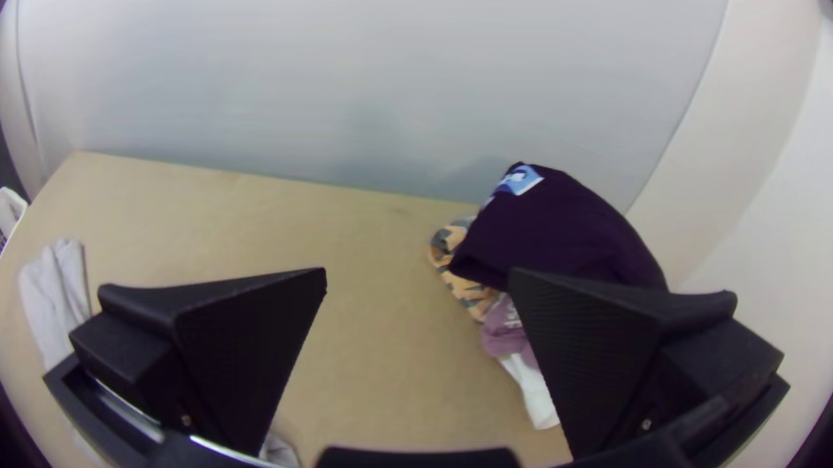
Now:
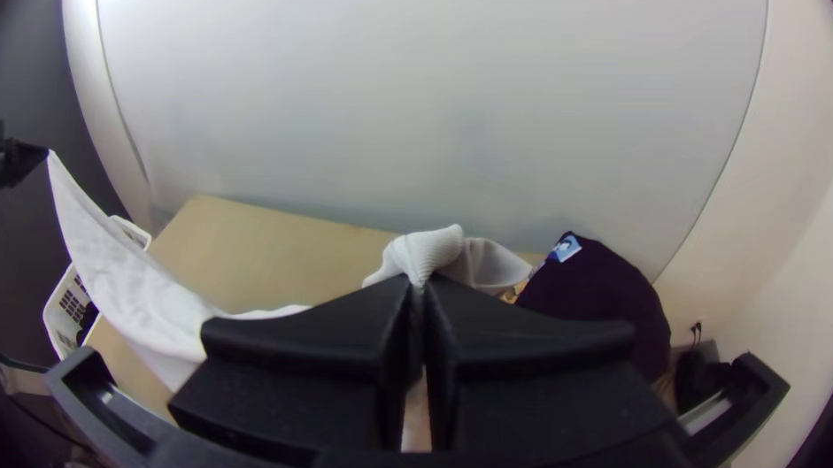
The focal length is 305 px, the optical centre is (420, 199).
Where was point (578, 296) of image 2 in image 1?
[553, 239]
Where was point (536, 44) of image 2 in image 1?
out of view
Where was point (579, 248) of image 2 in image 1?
[539, 178]
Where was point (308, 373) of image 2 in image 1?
on the gripper
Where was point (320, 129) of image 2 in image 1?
[200, 43]
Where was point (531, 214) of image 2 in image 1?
[459, 154]
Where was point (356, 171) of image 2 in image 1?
[237, 97]
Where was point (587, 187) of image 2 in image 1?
[530, 121]
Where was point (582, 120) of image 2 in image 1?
[529, 33]
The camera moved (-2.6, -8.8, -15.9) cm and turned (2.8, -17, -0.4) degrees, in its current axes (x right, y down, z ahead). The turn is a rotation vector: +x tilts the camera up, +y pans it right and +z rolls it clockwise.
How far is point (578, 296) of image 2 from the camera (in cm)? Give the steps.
Match in image 1: (553, 239)
Lens distortion: too large to triangulate
Depth by eye ≈ 37.8 cm
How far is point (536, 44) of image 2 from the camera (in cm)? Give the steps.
Match in image 1: out of view, so can't triangulate
Depth by eye ≈ 43.5 cm
